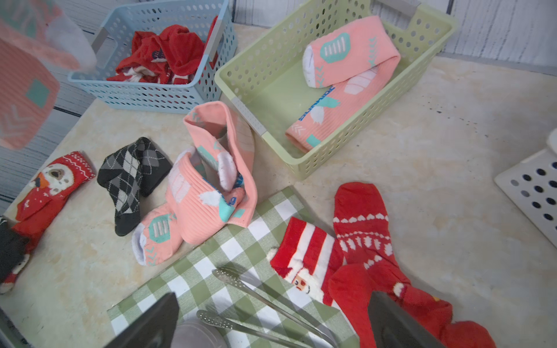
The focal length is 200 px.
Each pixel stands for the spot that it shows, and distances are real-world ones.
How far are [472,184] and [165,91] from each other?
0.48 metres

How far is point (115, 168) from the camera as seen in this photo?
35.9 cm

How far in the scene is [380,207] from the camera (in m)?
0.26

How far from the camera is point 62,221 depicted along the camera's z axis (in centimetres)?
37.5

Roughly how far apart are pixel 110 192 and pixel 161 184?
3.59 inches

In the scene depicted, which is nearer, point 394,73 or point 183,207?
point 183,207

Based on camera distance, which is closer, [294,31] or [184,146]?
[294,31]

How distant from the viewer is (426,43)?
0.975 feet

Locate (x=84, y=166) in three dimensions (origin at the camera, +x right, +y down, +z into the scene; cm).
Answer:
(-37.6, -3.4, 38.7)

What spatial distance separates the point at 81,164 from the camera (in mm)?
389

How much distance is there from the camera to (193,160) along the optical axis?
11.61 inches

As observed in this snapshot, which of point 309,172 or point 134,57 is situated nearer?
point 309,172

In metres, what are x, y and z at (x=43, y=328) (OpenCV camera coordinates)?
(-0.374, 0.215, 0.314)

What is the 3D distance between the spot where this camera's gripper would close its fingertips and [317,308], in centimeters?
18.0

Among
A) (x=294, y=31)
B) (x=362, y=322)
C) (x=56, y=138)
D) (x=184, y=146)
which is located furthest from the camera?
(x=56, y=138)

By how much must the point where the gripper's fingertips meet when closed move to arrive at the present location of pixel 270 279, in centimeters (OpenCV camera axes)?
(-0.6, 7.0, 17.2)

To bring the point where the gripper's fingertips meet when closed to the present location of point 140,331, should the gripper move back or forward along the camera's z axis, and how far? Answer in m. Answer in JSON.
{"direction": "back", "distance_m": 0.026}

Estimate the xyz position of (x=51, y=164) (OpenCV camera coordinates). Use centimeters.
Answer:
(-43.3, -3.8, 37.9)

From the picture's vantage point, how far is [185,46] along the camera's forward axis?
1.128ft

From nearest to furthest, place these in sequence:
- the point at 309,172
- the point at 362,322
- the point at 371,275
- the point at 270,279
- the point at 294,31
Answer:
the point at 362,322 → the point at 371,275 → the point at 270,279 → the point at 309,172 → the point at 294,31

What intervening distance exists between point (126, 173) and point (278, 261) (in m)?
0.32

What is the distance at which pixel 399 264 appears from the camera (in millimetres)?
251

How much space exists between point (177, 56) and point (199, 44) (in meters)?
0.04

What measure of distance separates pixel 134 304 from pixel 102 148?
312 mm

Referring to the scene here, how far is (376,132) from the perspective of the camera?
0.32 metres

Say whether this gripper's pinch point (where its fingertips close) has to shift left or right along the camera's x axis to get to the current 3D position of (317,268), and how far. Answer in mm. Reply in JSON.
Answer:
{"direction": "right", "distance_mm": 53}

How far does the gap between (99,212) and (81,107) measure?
0.32m
